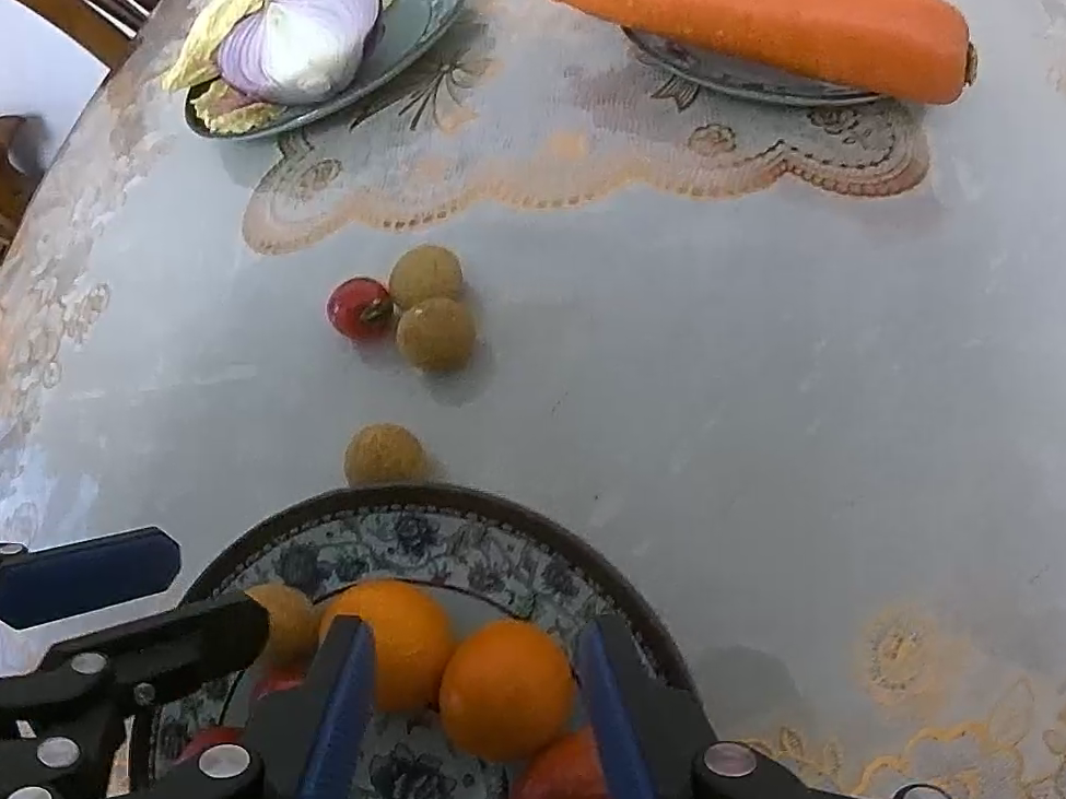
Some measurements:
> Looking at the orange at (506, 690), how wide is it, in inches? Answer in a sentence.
In reality, the orange at (506, 690) is 1.2 in wide.
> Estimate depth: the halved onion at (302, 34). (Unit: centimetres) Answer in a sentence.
Seen from the camera, the halved onion at (302, 34) lies at a depth of 26.8 cm.
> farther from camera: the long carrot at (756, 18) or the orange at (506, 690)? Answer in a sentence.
Of the long carrot at (756, 18) and the orange at (506, 690), the one with the larger depth is the long carrot.
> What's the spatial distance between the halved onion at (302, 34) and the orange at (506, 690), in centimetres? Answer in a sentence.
As the crow flies, the halved onion at (302, 34) to the orange at (506, 690) is 29.9 cm.
